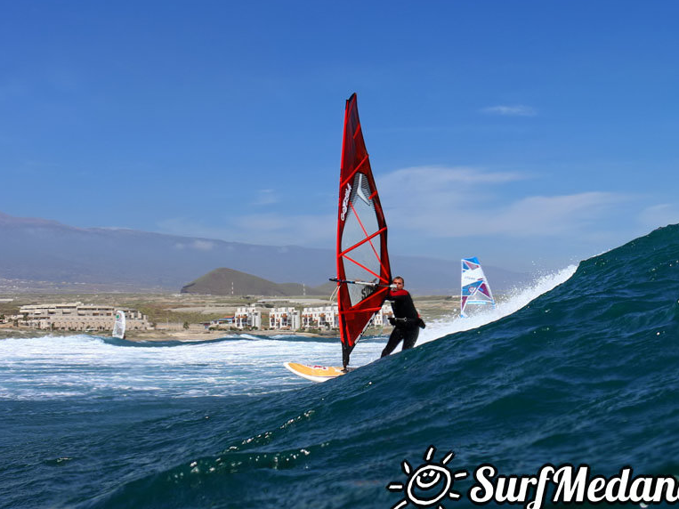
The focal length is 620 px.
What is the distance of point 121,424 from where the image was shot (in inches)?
333

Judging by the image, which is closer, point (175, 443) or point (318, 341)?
point (175, 443)

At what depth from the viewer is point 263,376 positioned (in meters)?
16.9

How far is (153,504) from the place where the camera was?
155 inches

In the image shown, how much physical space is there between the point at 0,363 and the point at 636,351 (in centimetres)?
2365

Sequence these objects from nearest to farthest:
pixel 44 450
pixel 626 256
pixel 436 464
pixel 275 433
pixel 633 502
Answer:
pixel 633 502, pixel 436 464, pixel 275 433, pixel 44 450, pixel 626 256

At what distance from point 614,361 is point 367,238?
9949 millimetres

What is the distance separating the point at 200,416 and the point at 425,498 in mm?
5204

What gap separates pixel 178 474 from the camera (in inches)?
171

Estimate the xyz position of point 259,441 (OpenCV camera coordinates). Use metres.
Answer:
(-0.67, 1.58, 5.28)

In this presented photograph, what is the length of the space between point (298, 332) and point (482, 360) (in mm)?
74097

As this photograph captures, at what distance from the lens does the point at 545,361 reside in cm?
600

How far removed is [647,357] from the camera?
5.31 meters

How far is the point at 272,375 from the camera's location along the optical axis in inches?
685

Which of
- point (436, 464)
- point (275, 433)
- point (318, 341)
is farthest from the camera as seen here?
point (318, 341)

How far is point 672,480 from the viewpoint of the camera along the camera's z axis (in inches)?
115

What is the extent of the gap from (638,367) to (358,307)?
9.70 meters

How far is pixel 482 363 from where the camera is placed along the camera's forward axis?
6.62 m

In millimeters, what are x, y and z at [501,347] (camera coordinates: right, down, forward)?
(1830, 1050, 6998)

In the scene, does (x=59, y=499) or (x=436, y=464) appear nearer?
(x=436, y=464)

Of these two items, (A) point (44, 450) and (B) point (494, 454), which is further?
(A) point (44, 450)

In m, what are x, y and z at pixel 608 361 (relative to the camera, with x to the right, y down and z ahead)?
(2.40, 0.96, 5.50)

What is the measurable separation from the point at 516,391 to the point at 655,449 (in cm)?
187
